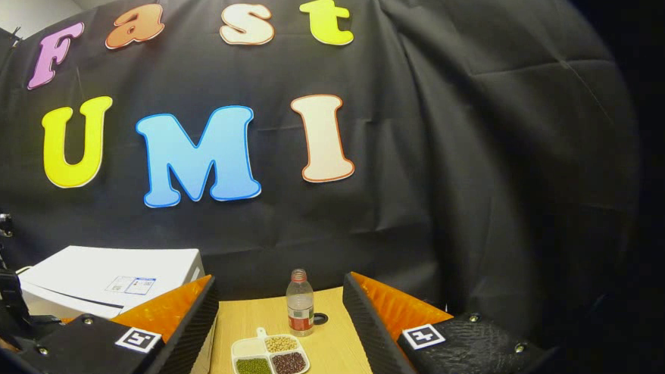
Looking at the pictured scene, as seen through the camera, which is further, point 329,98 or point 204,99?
point 329,98

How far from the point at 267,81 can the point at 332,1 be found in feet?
1.779

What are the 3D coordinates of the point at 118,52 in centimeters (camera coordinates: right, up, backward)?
(-63.6, 48.8, -40.8)

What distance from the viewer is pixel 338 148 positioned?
2.374 ft

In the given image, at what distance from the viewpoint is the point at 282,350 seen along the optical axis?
0.396 m

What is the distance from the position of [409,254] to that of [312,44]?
87.3cm

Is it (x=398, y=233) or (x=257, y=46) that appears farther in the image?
(x=398, y=233)

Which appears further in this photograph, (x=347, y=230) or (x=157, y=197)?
(x=347, y=230)

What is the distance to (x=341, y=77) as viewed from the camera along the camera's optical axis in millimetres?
727

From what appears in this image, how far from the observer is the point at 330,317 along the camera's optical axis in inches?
21.33

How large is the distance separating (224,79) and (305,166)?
382mm

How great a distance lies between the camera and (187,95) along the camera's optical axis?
1.773 feet

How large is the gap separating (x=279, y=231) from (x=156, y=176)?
0.394 m

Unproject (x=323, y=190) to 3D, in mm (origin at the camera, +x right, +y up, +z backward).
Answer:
(-25, -12, -721)

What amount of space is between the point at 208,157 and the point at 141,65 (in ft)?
1.351

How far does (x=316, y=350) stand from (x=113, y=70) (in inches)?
40.32

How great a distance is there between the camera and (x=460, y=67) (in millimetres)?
590

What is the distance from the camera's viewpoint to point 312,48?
0.685 meters

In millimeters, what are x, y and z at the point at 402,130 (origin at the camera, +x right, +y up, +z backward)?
(238, 204, -756)

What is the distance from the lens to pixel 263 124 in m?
0.641

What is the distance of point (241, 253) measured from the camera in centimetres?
63.6
